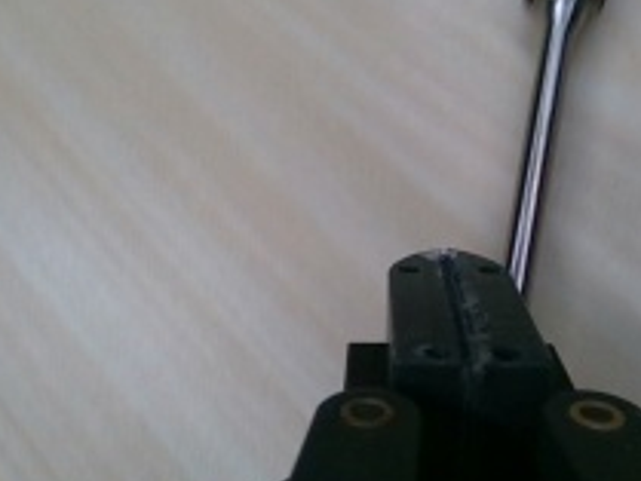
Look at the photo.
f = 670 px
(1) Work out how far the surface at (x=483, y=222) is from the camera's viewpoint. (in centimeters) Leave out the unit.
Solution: 14.2
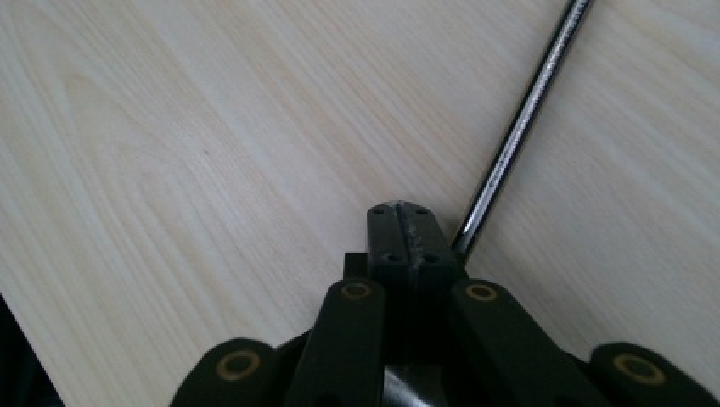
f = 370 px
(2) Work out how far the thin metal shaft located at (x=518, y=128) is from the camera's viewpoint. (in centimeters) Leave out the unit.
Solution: 10.8
